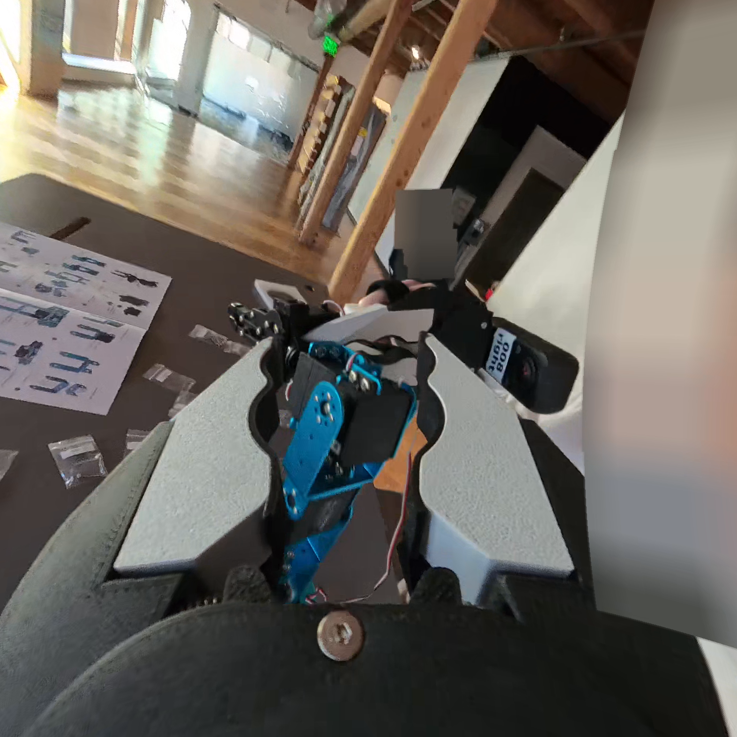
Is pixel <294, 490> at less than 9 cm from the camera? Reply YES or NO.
NO
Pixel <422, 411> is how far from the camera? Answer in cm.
About 10.9 cm
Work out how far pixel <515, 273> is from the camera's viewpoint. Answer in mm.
About 3369 mm
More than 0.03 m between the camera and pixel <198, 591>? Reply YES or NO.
YES
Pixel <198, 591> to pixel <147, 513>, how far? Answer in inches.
About 0.7 in
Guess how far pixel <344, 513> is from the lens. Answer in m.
About 0.246 m
